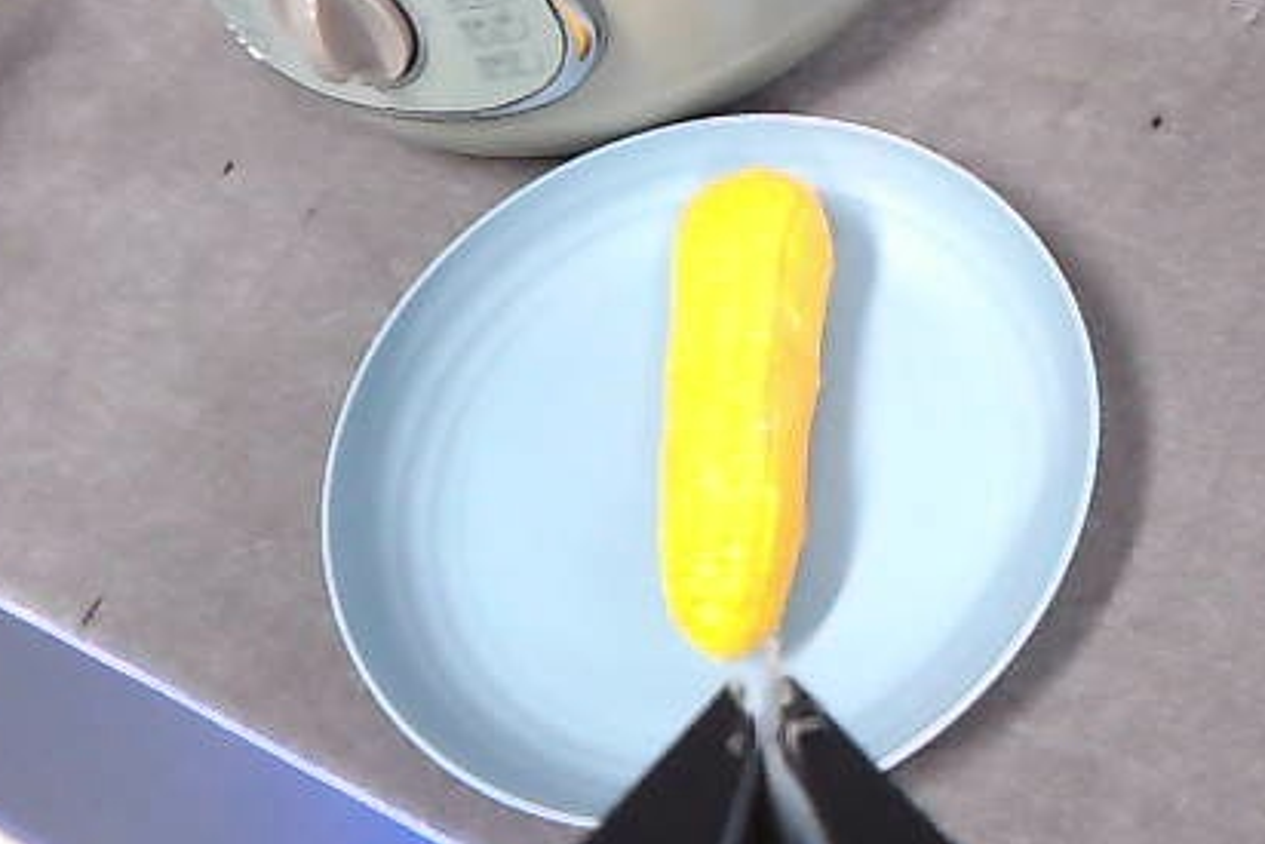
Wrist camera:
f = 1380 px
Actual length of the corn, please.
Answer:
About 5.1 inches, I think.
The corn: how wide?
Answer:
It measures about 1.4 inches.
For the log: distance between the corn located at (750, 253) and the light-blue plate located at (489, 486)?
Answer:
Best guess: 3.9 inches.
